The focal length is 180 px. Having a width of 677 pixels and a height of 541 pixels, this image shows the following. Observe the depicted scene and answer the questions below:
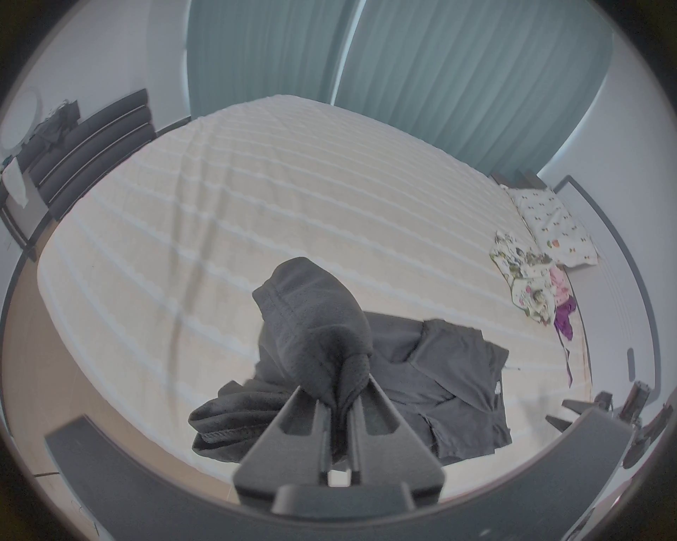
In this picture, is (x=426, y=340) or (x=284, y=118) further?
(x=284, y=118)

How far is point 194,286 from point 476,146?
5.964 ft

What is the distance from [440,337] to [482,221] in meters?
0.54

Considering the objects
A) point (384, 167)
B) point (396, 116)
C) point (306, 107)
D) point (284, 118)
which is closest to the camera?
point (384, 167)

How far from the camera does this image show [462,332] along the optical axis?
0.26 meters

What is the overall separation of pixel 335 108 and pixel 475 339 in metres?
1.23

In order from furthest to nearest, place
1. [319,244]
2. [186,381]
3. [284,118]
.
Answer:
[284,118]
[319,244]
[186,381]

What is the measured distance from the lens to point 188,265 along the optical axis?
22.2 centimetres

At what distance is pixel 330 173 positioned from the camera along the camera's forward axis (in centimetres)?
42.3

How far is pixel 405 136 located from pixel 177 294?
1.18 m

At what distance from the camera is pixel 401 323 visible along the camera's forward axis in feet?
0.81

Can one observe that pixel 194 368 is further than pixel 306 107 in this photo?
No

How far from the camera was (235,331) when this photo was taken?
0.657ft

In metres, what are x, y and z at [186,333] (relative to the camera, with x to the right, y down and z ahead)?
(-0.186, 0.077, 0.179)

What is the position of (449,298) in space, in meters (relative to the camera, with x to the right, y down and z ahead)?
(0.210, 0.053, 0.311)

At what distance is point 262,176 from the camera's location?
35.8cm

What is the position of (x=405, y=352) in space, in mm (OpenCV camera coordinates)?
(90, 109, 224)

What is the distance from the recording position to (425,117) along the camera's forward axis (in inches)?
39.58

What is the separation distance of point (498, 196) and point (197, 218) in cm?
132.7

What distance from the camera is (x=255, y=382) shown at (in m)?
0.17

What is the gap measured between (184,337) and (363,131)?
914 millimetres

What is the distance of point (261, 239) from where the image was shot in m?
0.28

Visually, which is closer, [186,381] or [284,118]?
[186,381]
